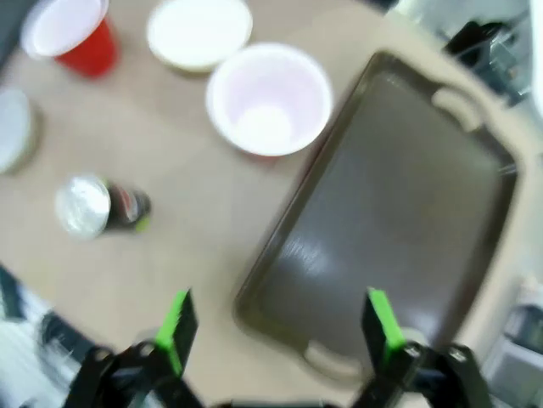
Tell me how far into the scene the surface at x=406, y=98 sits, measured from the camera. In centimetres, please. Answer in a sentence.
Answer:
The camera is separated from the surface at x=406, y=98 by 36.4 centimetres.
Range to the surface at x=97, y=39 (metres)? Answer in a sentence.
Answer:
The estimated depth of the surface at x=97, y=39 from the camera is 0.251 metres.
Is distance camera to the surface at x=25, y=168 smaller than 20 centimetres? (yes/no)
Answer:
no
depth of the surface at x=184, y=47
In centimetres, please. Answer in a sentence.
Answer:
In this image, the depth of the surface at x=184, y=47 is roughly 29.6 centimetres.
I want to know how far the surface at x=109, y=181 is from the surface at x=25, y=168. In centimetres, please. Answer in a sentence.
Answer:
The straight-line distance between the surface at x=109, y=181 and the surface at x=25, y=168 is 13.8 centimetres.
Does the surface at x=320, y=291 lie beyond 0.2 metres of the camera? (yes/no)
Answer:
yes
